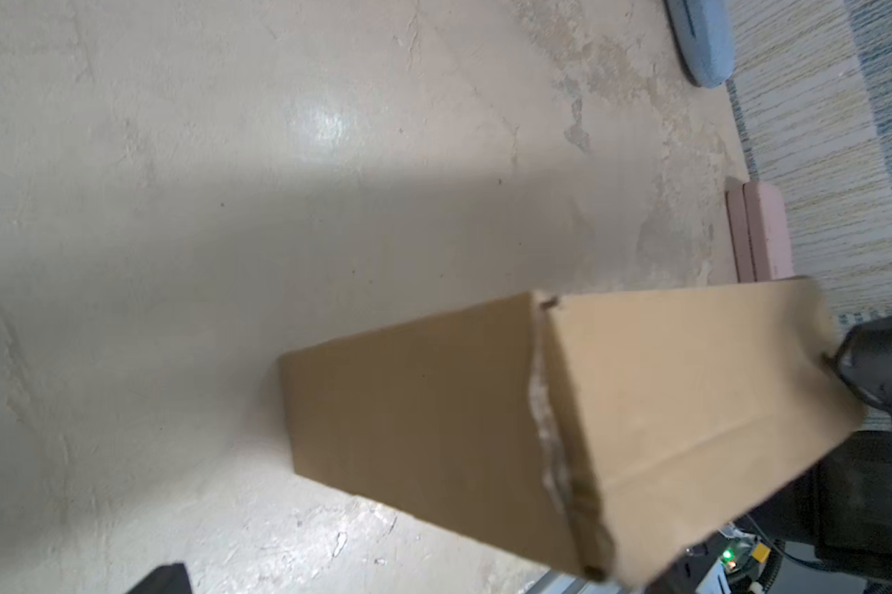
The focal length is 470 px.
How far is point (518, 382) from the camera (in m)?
0.09
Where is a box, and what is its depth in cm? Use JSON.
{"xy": [585, 425], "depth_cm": 8.6}
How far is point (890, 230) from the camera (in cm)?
50.9
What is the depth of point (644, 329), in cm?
10.4
